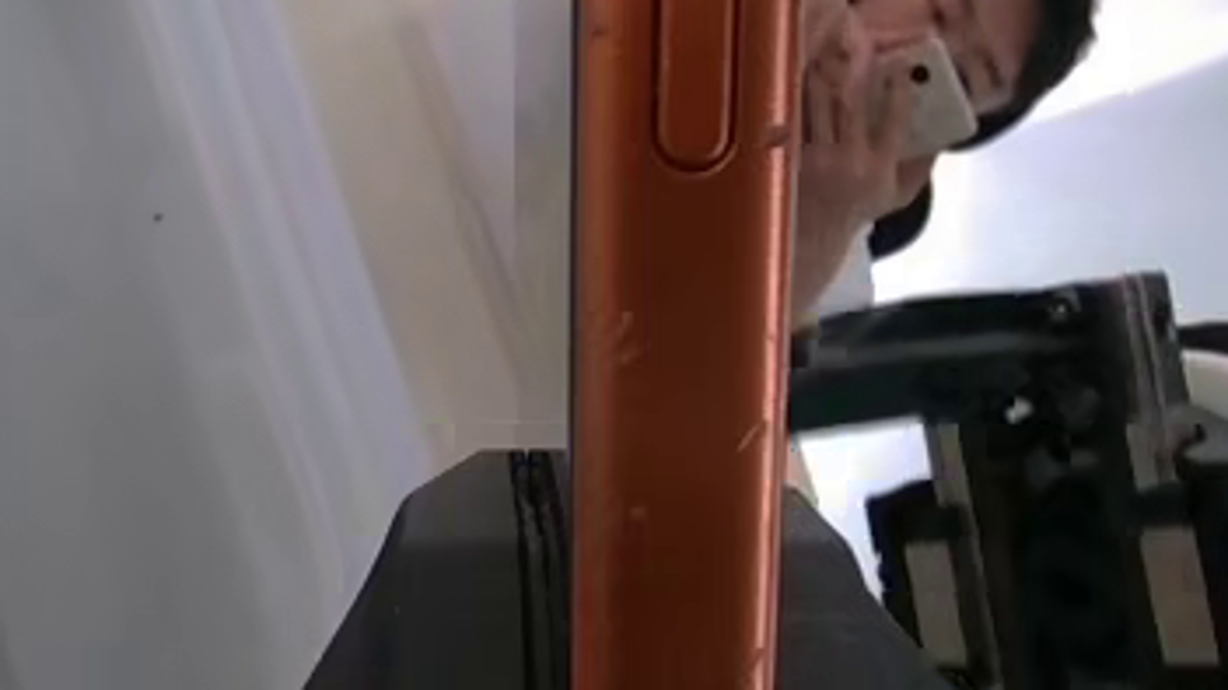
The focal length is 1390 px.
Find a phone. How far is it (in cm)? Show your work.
Location: (925, 71)
Edge pixels: (906, 46), (944, 148)
Size in the image = sqrt((944 - 906)**2 + (148 - 46)**2) = 109 px
True size ~ 7.7 cm
Distance from the camera = focal length * true size / size in the image = 1390 * 7.7 / 109 = 98.2 cm
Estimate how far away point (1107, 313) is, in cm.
19.3
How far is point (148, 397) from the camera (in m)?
0.169
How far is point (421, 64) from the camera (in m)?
0.317
